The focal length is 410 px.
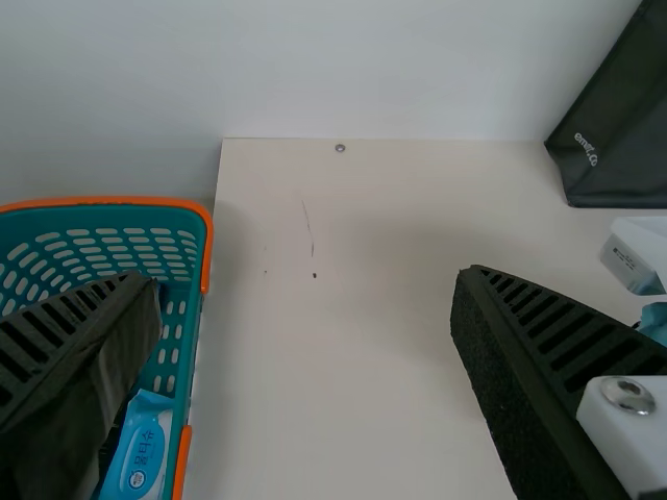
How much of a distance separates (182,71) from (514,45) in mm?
406

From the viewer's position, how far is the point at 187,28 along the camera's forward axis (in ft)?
1.48

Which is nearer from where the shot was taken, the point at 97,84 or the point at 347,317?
the point at 347,317

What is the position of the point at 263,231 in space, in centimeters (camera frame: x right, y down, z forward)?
(-8.8, -1.5, 51.2)

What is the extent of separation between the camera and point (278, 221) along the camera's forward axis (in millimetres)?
521

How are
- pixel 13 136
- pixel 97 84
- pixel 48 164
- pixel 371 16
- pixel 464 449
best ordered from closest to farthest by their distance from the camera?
pixel 464 449, pixel 371 16, pixel 97 84, pixel 13 136, pixel 48 164

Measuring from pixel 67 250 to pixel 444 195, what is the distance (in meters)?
0.50

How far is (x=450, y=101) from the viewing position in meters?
0.56

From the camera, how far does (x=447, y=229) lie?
531mm

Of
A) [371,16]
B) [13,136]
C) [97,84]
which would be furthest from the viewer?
[13,136]

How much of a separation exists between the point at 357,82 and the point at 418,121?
0.372ft

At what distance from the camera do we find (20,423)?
0.07 meters

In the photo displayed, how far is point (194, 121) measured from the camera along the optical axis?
55.7cm

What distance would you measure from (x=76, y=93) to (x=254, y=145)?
230 mm

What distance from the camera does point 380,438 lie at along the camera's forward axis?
1.317ft

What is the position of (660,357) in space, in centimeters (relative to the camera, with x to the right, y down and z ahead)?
(5.9, 2.1, 7.3)

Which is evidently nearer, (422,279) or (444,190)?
(422,279)

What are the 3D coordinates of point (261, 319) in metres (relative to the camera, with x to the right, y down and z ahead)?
(-0.081, 0.085, 0.455)

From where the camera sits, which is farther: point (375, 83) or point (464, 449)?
point (375, 83)

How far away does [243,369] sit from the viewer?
16.79 inches

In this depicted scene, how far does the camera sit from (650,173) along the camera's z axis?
0.54 m

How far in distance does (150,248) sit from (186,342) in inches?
8.37

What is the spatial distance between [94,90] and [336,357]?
1.456ft
